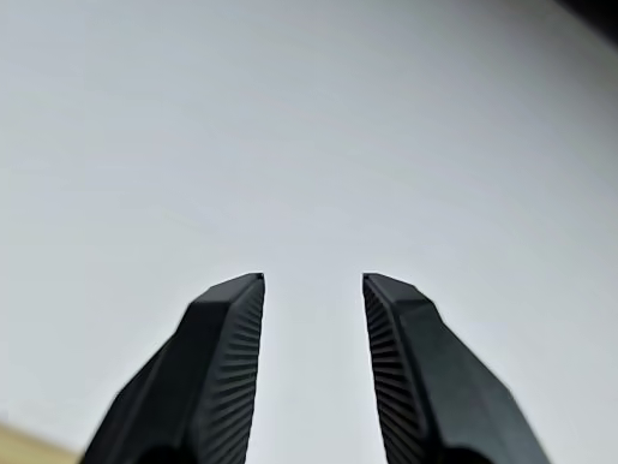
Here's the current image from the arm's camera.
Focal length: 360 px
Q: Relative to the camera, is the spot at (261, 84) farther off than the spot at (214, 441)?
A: Yes
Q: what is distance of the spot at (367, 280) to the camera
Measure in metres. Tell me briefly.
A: I'd estimate 0.091 m.
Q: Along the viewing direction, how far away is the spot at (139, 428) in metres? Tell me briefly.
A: Depth: 0.055 m.
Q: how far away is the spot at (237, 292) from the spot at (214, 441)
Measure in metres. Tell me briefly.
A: Straight line: 0.028 m.
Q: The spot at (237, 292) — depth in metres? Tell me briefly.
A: It's 0.078 m away.
